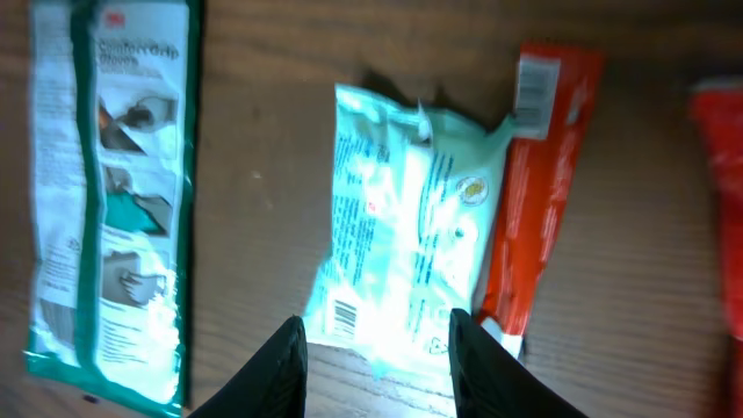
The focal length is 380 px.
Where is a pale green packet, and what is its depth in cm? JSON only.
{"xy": [419, 158], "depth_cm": 15.9}
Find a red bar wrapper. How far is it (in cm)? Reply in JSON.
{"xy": [718, 96], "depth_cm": 12.4}
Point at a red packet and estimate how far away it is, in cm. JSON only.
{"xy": [558, 69], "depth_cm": 15.4}
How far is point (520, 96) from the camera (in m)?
0.16
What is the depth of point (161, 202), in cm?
22.1
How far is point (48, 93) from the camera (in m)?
0.24
